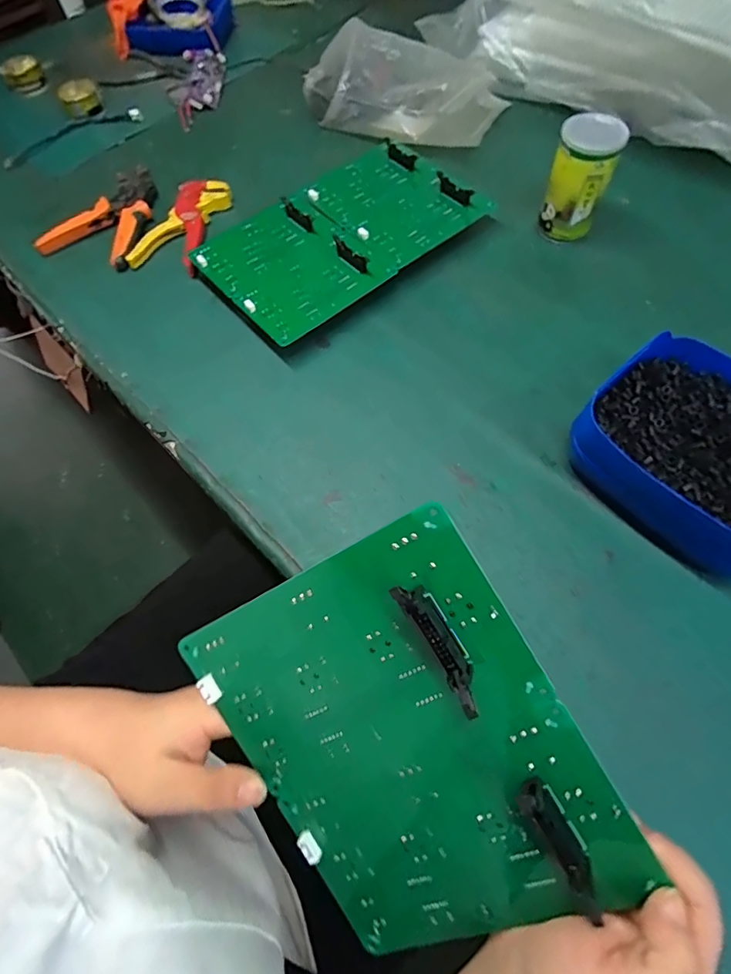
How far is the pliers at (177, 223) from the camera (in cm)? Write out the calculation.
Edge pixels: (118, 268), (228, 184)
Real span across the view ≈ 18.4 cm
Apparent span = √((228 − 118)² + (268 − 184)²) = 138 px
Focal length ≈ 480 px
Distance = focal length × real span / apparent span = 480 × 18.4 / 138 = 64.0 cm
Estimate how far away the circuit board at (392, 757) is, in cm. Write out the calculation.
Edge pixels: (385, 525), (620, 912)
Real span across the view ≈ 21.6 cm
Apparent span = √((620 − 385)² + (912 − 525)²) = 453 px
Distance = focal length × real span / apparent span = 480 × 21.6 / 453 = 22.9 cm
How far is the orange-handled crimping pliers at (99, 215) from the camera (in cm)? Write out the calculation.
Edge pixels: (41, 255), (150, 173)
Real span across the view ≈ 18.6 cm
Apparent span = √((150 − 41)² + (255 − 173)²) = 136 px
Distance = focal length × real span / apparent span = 480 × 18.6 / 136 = 65.6 cm
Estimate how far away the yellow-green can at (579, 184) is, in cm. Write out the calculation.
Edge pixels: (604, 113), (548, 238)
Real span across the view ≈ 16.1 cm
Apparent span = √((604 − 548)² + (238 − 113)²) = 137 px
Distance = focal length × real span / apparent span = 480 × 16.1 / 137 = 56.4 cm
